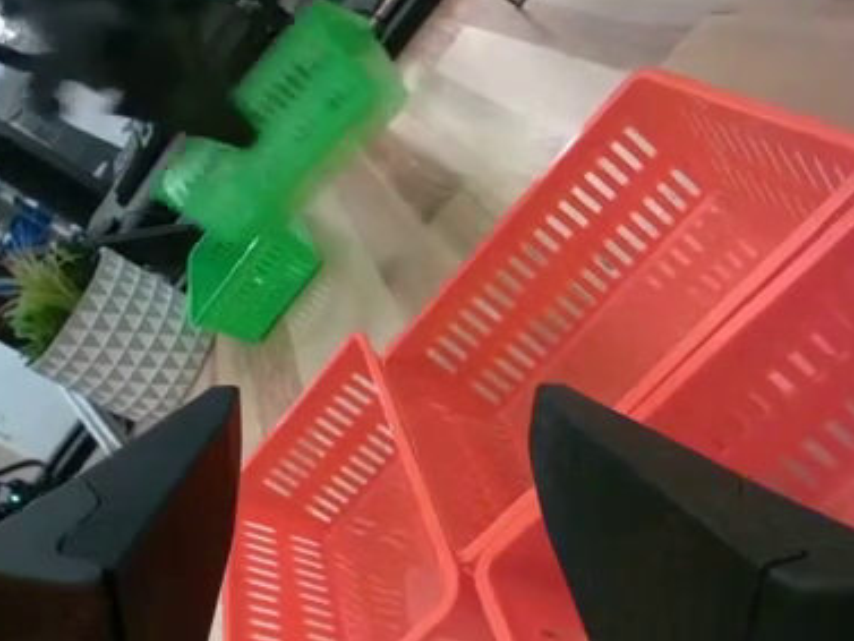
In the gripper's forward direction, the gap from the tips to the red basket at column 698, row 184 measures 19 centimeters.
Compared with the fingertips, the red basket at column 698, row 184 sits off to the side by 14 centimeters right.
